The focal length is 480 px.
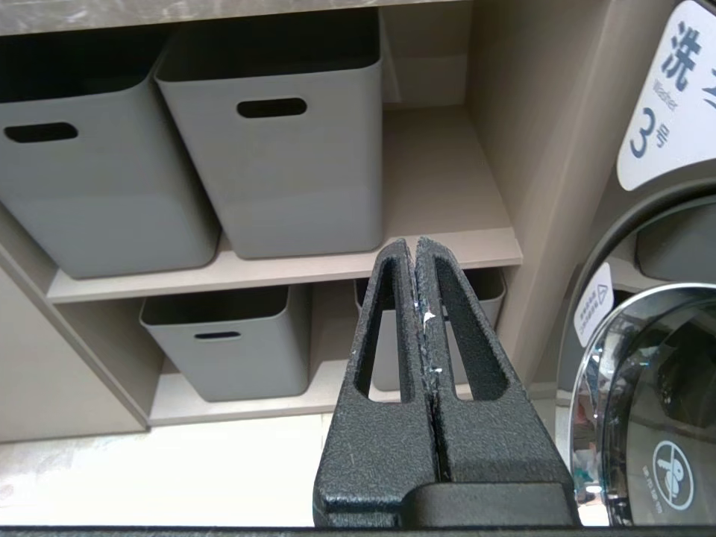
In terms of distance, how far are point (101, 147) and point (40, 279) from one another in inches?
10.92

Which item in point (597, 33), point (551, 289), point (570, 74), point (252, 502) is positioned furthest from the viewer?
point (252, 502)

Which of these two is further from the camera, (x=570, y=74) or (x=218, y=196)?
(x=218, y=196)

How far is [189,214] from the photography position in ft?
2.19

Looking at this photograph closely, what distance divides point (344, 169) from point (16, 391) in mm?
743

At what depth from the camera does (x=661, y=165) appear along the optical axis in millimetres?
358

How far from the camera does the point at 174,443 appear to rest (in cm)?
102.3

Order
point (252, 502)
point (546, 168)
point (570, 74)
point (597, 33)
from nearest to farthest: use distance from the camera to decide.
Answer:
point (597, 33) → point (570, 74) → point (546, 168) → point (252, 502)

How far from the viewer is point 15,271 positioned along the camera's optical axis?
2.216 ft

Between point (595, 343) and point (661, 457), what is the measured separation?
120mm

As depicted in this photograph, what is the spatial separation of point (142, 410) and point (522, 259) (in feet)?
2.61

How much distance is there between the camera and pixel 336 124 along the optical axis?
1.830 feet

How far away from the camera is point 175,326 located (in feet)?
2.67

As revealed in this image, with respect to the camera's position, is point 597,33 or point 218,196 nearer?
point 597,33

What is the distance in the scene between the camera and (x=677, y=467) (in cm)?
38.5

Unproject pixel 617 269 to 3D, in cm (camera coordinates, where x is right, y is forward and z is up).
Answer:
(24.0, 44.2, -0.1)

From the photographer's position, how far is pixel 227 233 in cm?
70.4

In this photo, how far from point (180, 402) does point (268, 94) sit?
2.484 feet

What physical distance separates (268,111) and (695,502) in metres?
0.55

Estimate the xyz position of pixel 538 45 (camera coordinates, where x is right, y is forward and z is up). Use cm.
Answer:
(21.8, 57.9, 27.1)

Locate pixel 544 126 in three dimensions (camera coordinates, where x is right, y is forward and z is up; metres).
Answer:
(0.228, 0.586, 0.174)

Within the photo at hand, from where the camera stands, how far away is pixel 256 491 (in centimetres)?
94.5

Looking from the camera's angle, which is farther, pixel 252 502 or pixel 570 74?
pixel 252 502
